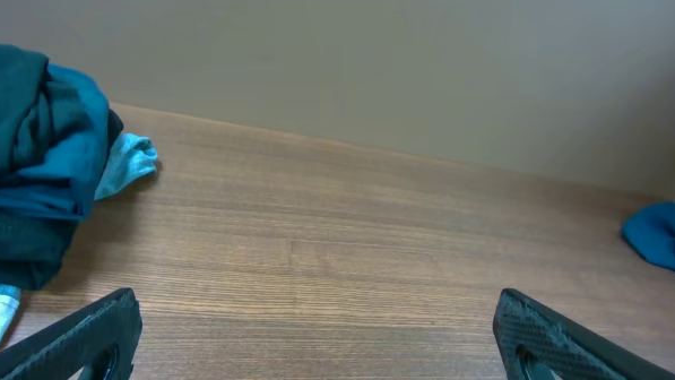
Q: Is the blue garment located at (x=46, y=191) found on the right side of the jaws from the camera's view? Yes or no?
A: No.
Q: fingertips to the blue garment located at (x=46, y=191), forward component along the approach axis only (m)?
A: 0.151 m.
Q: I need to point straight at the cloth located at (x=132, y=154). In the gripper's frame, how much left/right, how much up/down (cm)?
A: 20.1 cm left / 7.9 cm down.
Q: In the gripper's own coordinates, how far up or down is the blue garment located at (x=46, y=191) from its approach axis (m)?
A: 0.048 m down.
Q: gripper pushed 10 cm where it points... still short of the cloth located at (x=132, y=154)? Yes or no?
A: Yes.
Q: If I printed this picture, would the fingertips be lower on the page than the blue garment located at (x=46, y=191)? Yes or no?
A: Yes.
